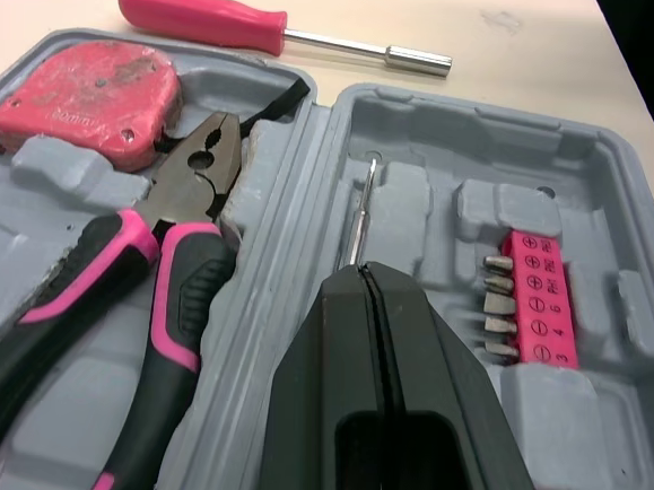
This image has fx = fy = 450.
**Question:** Please tell me the depth of the thin metal rod at <360, 210> as seen from the camera.
Options: 43.1 cm | 25.5 cm | 15.0 cm
**Answer:** 15.0 cm

**Question:** I want to know how far the point at <172, 297> is from the camera.
Options: 44.3 cm | 12.1 cm | 23.2 cm
**Answer:** 12.1 cm

**Question:** quick q: the point at <424, 360> farther from cam than the point at <102, 442>?
Options: No | Yes
**Answer:** No

**Question:** In terms of depth, which comes first from the camera: the point at <220, 321> or the point at <463, 366>?
Options: the point at <463, 366> | the point at <220, 321>
**Answer:** the point at <463, 366>

